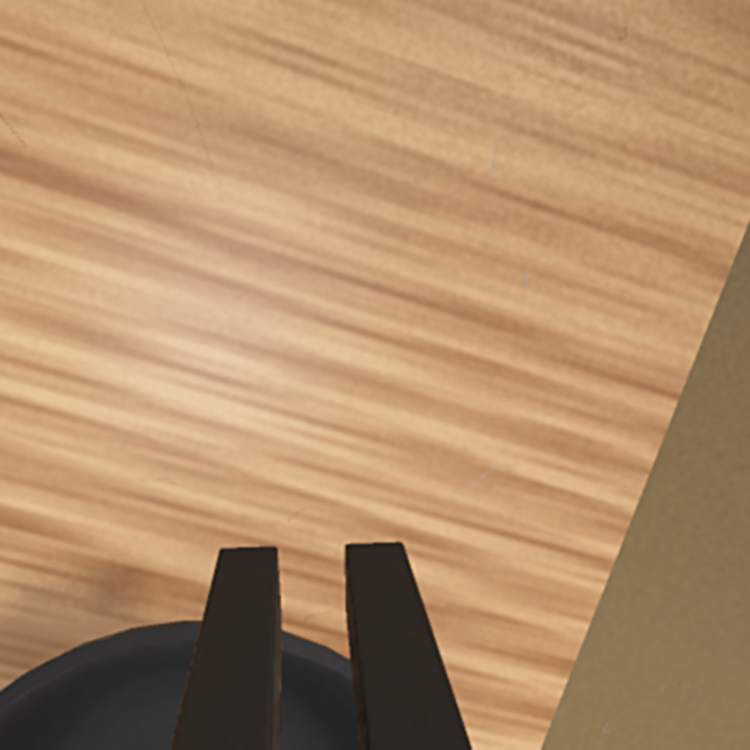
1. lateral offset of pixel (5, 197) from the gripper fingers? Round it.
left by 6 centimetres
2. lateral offset of pixel (399, 233) from the gripper fingers? Round it.
right by 2 centimetres
3. Vertical misalignment, gripper frame, to pixel (5, 197): how much and which way? Round it.
up by 4 centimetres
4. If we only count the gripper's forward direction, how far is pixel (399, 233) from the fingertips? Round it.
7 centimetres
5. What up/down adjustment of the end effector, in its own frame, centers it on pixel (399, 233)? Round it.
up by 3 centimetres
6. How far away along the pointing direction is pixel (5, 197) from the gripper fingertips? Round it.
7 centimetres
